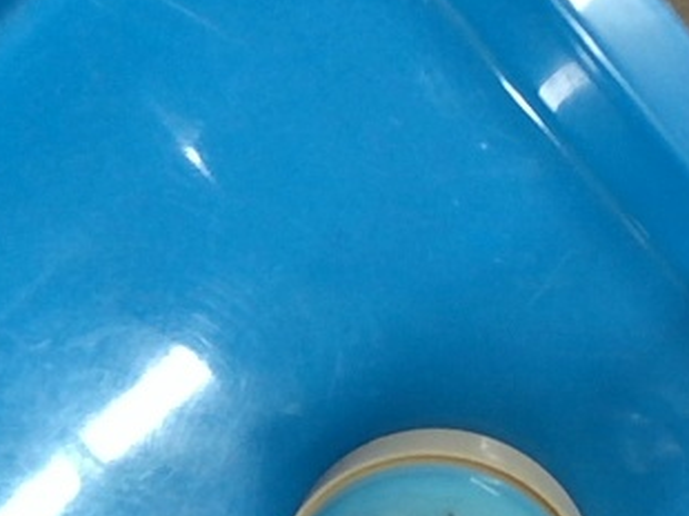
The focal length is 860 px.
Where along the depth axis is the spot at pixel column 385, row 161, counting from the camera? 170 mm
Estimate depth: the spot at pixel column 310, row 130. 172 mm
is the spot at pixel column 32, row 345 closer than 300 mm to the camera yes
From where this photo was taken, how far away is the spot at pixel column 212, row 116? 176 mm
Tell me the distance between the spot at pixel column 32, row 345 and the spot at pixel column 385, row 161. 82 mm
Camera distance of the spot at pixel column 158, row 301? 180 mm
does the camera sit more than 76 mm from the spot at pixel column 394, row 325 yes
